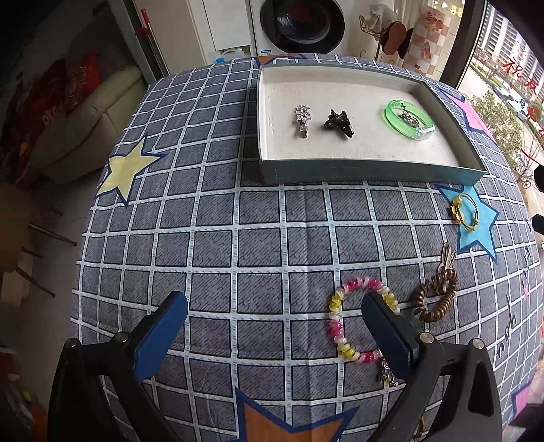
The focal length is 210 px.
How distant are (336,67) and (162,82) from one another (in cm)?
35.8

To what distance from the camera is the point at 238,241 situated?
18.2cm

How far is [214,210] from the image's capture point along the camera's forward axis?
0.195 m

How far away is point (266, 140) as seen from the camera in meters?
0.219

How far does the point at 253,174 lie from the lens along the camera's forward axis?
205mm

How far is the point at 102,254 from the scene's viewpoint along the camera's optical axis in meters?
0.189

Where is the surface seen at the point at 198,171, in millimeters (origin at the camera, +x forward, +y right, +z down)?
(215, -83, -67)

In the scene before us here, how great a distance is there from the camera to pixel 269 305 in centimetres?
16.1

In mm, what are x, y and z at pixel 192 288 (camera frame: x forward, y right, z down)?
(170, -71, 49)

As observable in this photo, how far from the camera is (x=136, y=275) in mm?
177

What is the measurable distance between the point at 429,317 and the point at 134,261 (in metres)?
0.283

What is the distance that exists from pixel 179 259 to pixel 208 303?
0.050 metres

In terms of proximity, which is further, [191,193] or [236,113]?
[236,113]

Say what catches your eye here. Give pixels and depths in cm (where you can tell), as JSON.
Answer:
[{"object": "brown spiral hair tie", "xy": [434, 299]}, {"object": "silver rhinestone clip", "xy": [303, 121], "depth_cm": 21.7}, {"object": "shallow tray", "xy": [371, 172], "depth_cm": 17.8}, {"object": "pink-and-yellow spiral hair tie", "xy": [343, 316]}]

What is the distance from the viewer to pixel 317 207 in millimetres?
188

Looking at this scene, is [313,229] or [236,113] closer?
[313,229]

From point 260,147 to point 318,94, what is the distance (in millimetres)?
158
